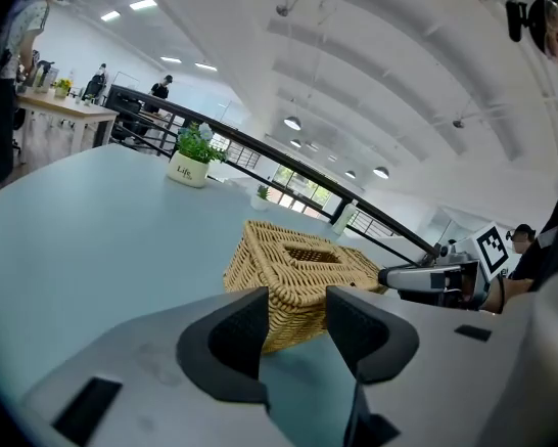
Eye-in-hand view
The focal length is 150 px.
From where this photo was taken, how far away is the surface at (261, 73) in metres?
3.07 meters
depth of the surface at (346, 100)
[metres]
3.18 meters
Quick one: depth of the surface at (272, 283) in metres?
0.12 meters
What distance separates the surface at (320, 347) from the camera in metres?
0.18 meters
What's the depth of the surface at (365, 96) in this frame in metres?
2.68 meters
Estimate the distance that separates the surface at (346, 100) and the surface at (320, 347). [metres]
4.90 meters
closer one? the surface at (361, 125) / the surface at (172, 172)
the surface at (172, 172)
